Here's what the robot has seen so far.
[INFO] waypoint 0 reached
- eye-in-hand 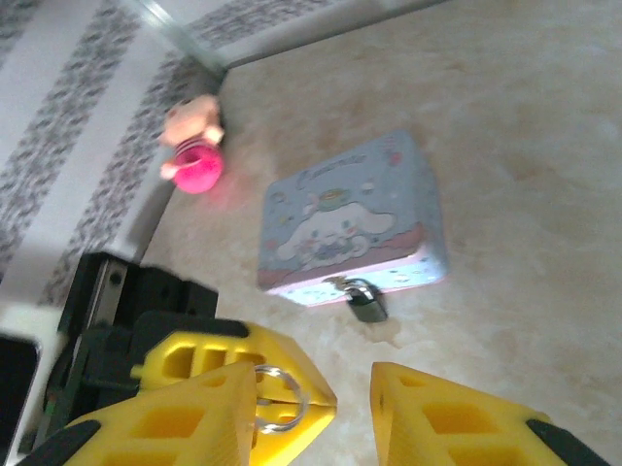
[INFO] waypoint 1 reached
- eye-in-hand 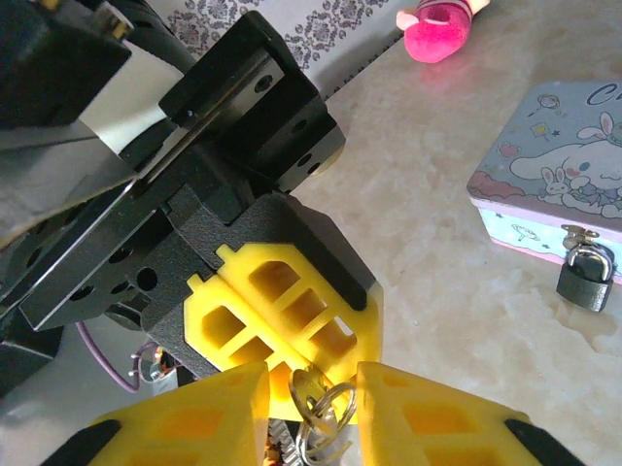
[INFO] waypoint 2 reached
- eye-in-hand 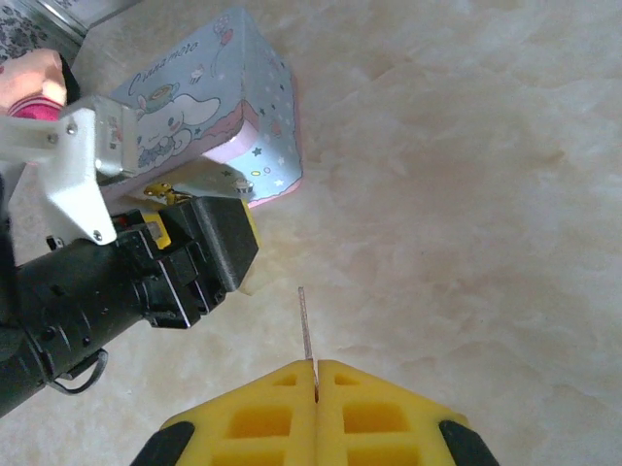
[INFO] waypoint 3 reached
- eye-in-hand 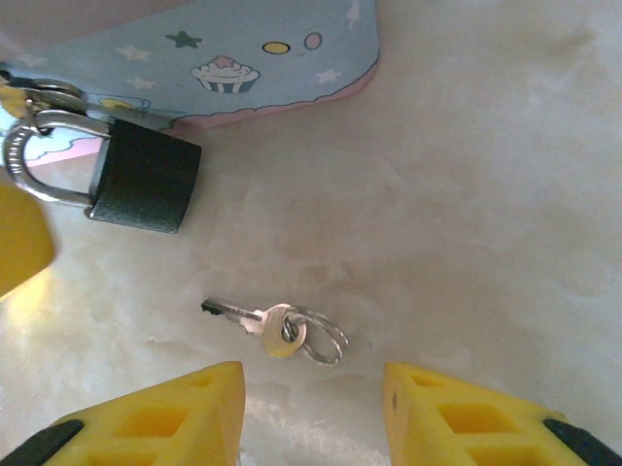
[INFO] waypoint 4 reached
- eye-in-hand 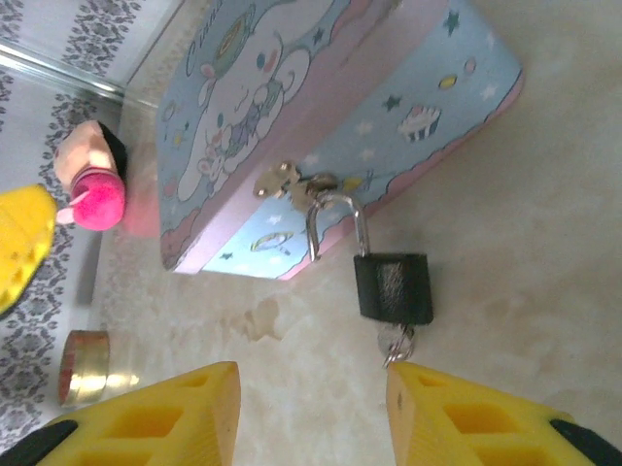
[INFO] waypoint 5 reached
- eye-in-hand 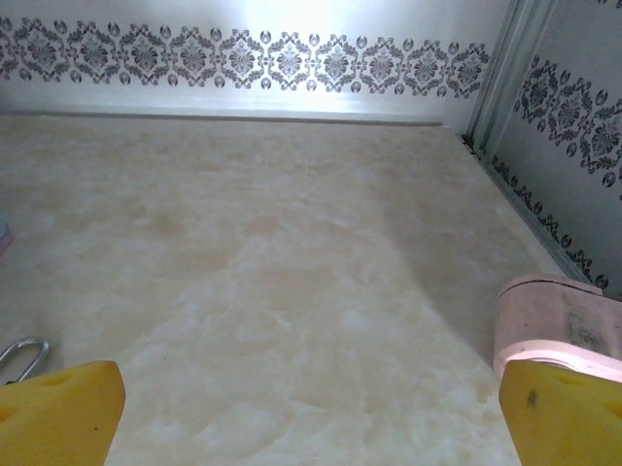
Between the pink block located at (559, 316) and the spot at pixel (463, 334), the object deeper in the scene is the spot at pixel (463, 334).
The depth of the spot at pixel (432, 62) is 0.499 m.
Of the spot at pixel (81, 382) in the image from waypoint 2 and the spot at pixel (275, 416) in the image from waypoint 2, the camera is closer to the spot at pixel (275, 416) in the image from waypoint 2.
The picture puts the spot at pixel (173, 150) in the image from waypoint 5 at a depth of 0.428 m.
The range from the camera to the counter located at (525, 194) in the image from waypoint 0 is 0.333 m.
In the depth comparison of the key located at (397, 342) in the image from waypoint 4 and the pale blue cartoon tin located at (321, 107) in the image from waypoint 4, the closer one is the pale blue cartoon tin.
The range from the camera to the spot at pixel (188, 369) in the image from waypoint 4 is 0.323 m.
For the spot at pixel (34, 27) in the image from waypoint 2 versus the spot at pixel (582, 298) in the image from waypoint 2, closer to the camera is the spot at pixel (582, 298) in the image from waypoint 2.
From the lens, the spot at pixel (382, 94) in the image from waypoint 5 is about 0.520 m away.
